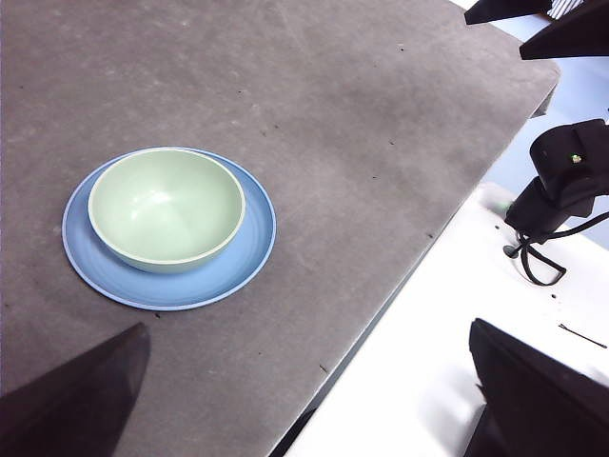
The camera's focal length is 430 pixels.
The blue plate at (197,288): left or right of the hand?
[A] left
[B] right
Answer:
A
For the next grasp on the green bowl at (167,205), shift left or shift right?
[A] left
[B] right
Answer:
A
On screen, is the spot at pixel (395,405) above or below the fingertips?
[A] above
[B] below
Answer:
B
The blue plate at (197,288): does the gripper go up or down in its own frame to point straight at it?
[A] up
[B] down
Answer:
B
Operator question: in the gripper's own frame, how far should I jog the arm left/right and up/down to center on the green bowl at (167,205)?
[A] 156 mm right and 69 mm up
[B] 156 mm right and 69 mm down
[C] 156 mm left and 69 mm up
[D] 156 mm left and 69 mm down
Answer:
D
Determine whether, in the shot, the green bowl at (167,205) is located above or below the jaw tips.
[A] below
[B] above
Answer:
B
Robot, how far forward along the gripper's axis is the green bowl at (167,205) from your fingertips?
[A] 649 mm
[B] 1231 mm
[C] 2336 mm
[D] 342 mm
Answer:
D
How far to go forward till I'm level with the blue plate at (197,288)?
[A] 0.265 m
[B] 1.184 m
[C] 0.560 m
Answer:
A
